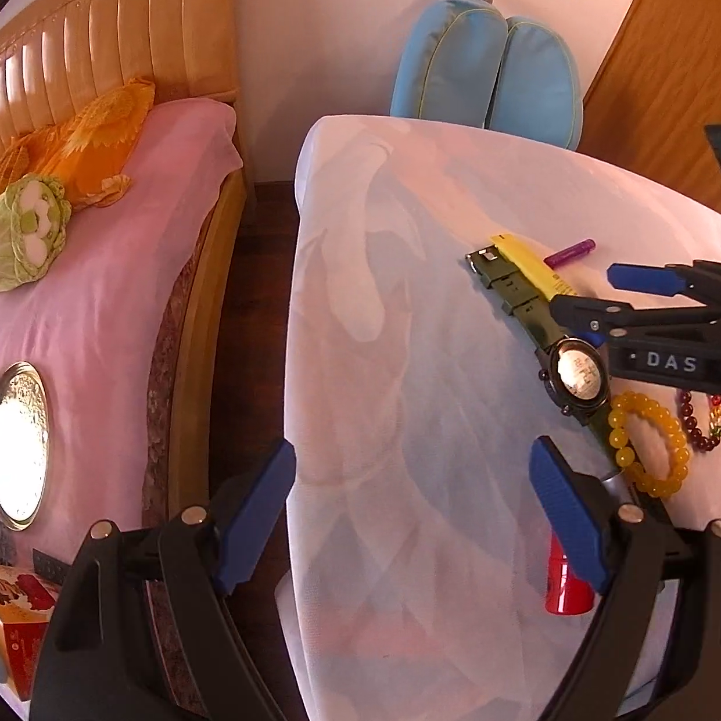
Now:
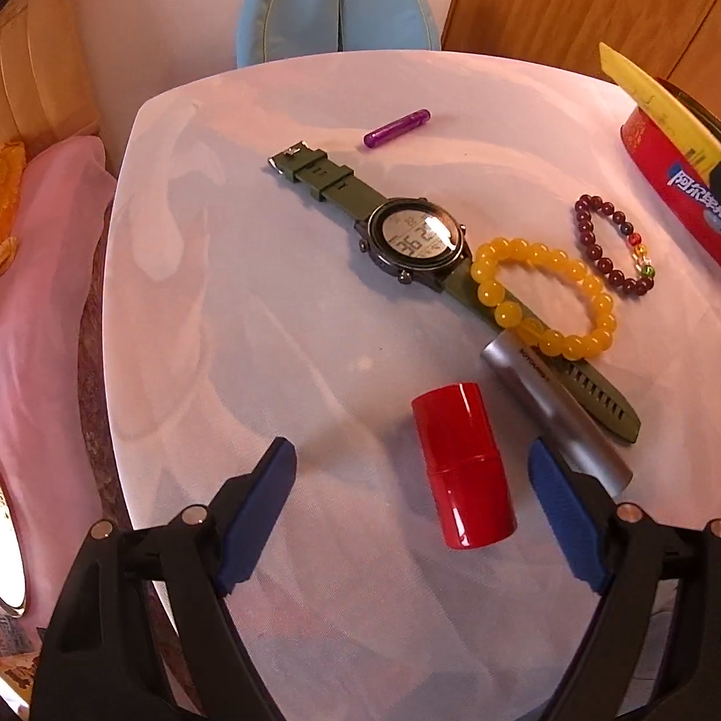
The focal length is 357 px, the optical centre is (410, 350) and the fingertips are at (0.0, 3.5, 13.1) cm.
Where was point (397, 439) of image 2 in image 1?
[532, 532]
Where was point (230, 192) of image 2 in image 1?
[429, 273]
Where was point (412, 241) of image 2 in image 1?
[577, 381]
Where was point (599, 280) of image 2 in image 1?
[684, 436]
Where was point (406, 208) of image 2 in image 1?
[577, 349]
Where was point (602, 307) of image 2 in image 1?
[681, 460]
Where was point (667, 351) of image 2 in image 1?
[712, 497]
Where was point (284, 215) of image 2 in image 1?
[477, 318]
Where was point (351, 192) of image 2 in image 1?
[536, 316]
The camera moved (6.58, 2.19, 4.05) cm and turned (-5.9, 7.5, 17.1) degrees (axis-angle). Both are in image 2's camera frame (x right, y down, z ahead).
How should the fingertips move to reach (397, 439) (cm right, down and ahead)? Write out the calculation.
Match in image 1: (532, 532)
Lens distortion: too large to triangulate
Depth ~ 12.9 cm
Right of the camera = (x - centre x) * depth / focal length = (397 - 410) * 12.9 / 357 = -0.5 cm
Down from the camera = (y - centre y) * depth / focal length = (439 - 350) * 12.9 / 357 = 3.2 cm
From the fingertips = (right, down, depth) - fingertips = (-0.5, 3.2, 12.9) - (0.0, 3.5, 13.1) = (-0.5, -0.3, -0.2) cm
Between the fingers? yes
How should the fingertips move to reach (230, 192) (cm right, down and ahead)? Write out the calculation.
Match in image 1: (429, 273)
Lens distortion: too large to triangulate
Depth ~ 16.3 cm
Right of the camera ~ -9.8 cm
Down from the camera ~ -8.7 cm
From the fingertips = (right, down, depth) - fingertips = (-9.8, -8.7, 16.3) - (0.0, 3.5, 13.1) = (-9.8, -12.2, 3.2) cm
Between the fingers? no
